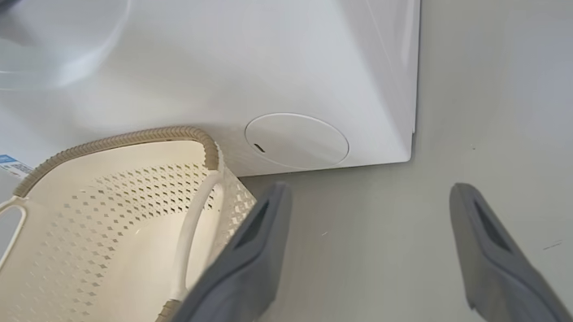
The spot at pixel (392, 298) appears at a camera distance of 36.6 cm.
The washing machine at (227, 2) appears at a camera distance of 26.5 cm.
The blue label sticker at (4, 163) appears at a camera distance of 59.3 cm.
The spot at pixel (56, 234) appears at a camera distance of 52.7 cm.
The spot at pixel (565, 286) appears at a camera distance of 29.7 cm.
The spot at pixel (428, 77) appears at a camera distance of 46.6 cm.
